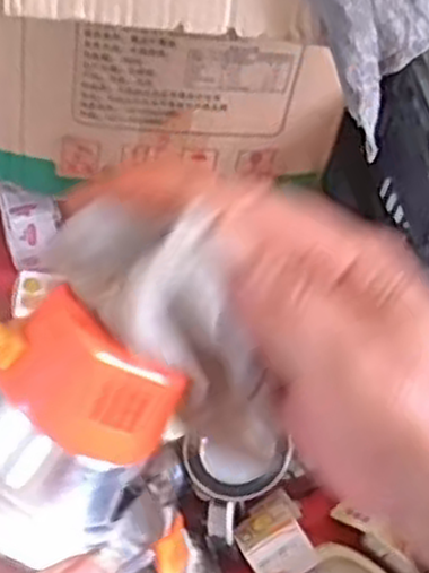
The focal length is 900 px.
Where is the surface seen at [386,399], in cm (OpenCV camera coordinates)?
(4.7, 3.1, 24.9)

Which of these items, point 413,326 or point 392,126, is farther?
point 392,126

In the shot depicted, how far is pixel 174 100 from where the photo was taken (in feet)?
2.547

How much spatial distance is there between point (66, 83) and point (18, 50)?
46 millimetres

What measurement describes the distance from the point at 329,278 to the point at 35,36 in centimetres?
53.5

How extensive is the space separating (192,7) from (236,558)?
1.521 ft

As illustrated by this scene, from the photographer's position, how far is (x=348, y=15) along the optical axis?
63.3cm

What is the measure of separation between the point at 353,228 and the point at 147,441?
8.8 centimetres

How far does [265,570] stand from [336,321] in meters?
0.572

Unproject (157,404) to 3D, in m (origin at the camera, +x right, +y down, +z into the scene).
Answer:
(-0.017, 0.034, 0.261)

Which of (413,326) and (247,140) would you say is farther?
(247,140)

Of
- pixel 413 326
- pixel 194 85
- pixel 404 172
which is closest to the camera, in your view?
pixel 413 326

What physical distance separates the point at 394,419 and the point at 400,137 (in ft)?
2.104

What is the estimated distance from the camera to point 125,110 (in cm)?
78.0

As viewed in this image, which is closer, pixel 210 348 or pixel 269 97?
pixel 210 348

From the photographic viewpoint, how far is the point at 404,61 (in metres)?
0.675

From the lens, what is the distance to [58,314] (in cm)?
25.5

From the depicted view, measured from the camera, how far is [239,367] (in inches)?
10.78

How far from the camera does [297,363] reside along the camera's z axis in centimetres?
25.7

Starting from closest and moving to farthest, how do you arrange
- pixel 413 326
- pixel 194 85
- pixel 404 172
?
pixel 413 326
pixel 194 85
pixel 404 172

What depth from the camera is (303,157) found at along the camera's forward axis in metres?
0.848

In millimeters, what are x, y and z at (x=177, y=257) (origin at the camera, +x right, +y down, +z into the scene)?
(-10, -8, 248)

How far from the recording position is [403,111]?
84.3 centimetres
